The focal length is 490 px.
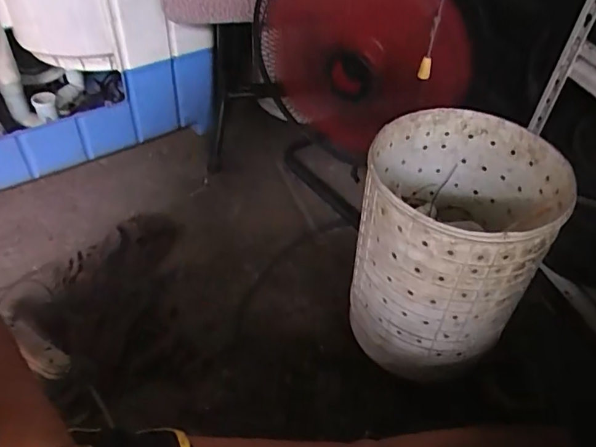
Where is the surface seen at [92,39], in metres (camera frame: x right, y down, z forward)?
(-0.389, -0.349, 0.921)

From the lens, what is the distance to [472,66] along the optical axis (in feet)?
3.052

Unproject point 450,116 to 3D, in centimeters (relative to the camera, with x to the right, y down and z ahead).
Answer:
(22.5, -15.9, 72.0)

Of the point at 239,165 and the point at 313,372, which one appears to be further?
the point at 239,165

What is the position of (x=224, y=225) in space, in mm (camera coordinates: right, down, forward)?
(-162, 3, 1075)

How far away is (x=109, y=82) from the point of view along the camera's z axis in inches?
49.31

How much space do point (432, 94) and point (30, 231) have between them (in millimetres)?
880

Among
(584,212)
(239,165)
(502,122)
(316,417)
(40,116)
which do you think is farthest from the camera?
(239,165)

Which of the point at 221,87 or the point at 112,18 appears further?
the point at 221,87

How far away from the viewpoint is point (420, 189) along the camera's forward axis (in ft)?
2.687

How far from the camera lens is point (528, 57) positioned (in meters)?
0.901

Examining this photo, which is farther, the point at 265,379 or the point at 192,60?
the point at 192,60

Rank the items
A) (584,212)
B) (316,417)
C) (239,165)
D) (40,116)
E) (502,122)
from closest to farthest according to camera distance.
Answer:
(502,122) → (316,417) → (584,212) → (40,116) → (239,165)

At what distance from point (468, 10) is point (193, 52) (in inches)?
21.84

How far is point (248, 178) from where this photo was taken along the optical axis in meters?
1.167

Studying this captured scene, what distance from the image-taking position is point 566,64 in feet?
2.641

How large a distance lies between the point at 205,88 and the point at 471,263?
0.771 metres

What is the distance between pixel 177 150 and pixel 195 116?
0.303 feet

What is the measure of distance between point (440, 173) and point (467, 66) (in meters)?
0.282

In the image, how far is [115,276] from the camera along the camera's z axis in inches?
35.74

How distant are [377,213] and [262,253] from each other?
44.8 centimetres

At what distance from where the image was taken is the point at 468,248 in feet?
1.809

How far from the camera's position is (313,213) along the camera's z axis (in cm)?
111.2
